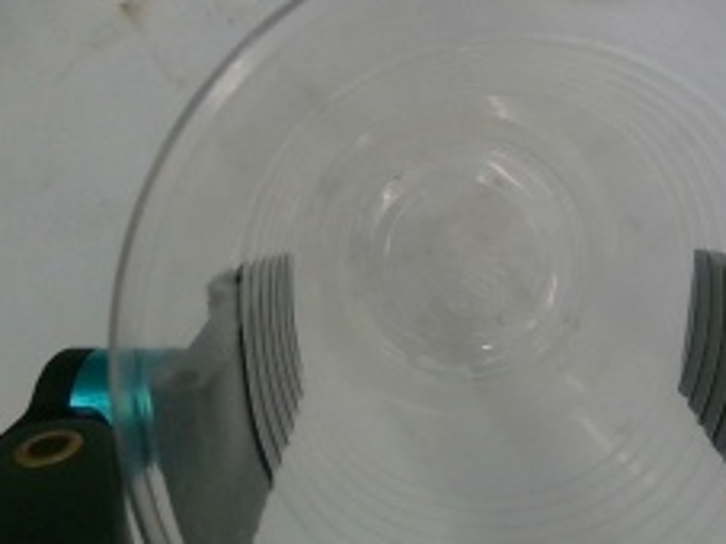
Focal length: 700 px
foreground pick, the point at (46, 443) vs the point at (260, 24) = point at (46, 443)
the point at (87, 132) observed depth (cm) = 23.1
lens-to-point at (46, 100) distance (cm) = 23.7
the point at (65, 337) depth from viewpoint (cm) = 21.4
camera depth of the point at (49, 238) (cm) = 22.3
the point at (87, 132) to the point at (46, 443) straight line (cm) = 17.9
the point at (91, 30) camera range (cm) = 24.1
